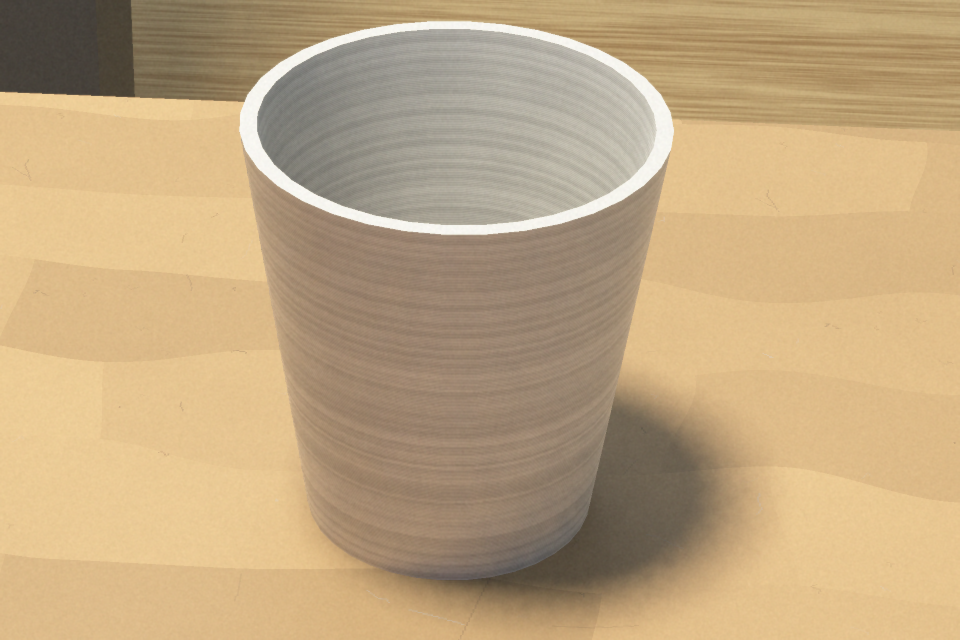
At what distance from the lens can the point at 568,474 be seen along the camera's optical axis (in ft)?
1.908

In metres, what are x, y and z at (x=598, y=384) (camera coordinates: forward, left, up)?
(0.573, -0.021, -0.011)

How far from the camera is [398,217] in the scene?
1.995 ft

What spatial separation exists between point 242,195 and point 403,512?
5.62 inches

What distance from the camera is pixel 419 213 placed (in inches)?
23.97

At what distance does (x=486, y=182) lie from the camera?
60.7cm

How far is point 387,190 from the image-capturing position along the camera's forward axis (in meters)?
0.605

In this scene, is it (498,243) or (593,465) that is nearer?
(498,243)

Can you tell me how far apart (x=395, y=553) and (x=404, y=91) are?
3.38 inches

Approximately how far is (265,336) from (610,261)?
122 mm

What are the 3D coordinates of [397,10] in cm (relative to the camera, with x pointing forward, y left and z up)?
(257.9, 6.6, 24.8)

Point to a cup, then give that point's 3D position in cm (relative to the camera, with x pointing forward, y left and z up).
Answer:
(453, 324), at (54.6, 0.4, -0.1)

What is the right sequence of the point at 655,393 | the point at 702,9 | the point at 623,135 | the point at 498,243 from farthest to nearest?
the point at 702,9, the point at 655,393, the point at 623,135, the point at 498,243

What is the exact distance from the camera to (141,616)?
22.66 inches

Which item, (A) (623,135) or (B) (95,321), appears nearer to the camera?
(A) (623,135)

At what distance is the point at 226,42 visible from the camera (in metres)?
2.527

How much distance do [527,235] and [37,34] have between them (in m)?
1.323

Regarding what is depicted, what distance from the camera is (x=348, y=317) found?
0.552m
